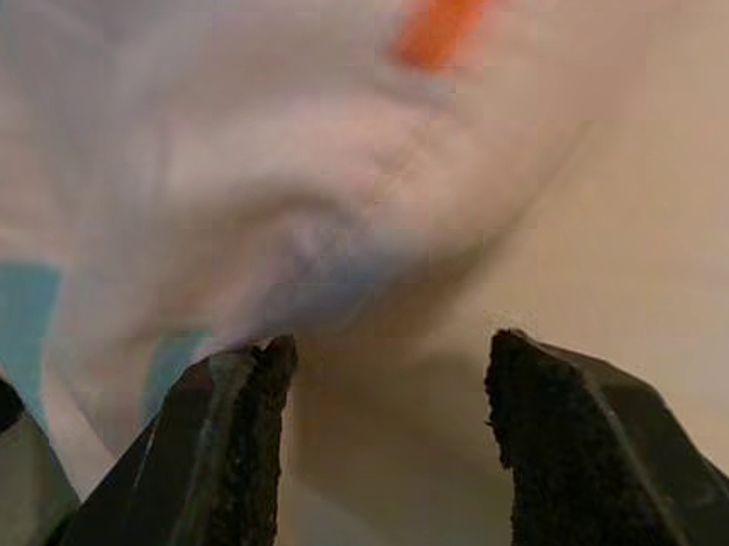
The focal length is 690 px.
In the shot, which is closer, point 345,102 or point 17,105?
point 345,102

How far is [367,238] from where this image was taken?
0.084 m

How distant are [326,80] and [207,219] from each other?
0.90 inches

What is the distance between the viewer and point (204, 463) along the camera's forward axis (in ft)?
0.218

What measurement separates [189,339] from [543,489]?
5.3 cm

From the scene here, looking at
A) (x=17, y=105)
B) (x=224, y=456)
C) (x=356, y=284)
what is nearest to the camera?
(x=224, y=456)

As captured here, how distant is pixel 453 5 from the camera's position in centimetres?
7.6

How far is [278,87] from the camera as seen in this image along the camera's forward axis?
7.9 centimetres

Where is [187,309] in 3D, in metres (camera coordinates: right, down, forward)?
(-0.025, 0.005, 0.097)

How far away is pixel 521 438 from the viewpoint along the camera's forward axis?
9.4 cm

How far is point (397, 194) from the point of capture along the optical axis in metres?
0.082

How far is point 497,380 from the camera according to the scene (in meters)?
0.091

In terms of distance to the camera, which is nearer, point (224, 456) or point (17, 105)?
point (224, 456)

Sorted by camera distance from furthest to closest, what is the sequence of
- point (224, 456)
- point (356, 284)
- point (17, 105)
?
1. point (17, 105)
2. point (356, 284)
3. point (224, 456)

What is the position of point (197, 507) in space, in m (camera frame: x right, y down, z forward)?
(-0.016, 0.022, 0.062)

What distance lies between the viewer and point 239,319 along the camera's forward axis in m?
0.095

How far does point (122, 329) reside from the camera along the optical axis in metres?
0.107

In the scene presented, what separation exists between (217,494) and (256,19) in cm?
5.0

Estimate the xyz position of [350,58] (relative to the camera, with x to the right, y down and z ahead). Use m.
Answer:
(-0.002, -0.024, 0.077)

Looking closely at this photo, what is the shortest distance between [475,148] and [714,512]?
1.77 inches

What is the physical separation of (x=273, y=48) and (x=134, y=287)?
0.142 feet

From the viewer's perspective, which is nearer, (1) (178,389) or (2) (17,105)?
(1) (178,389)

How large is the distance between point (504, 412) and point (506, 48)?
47 millimetres
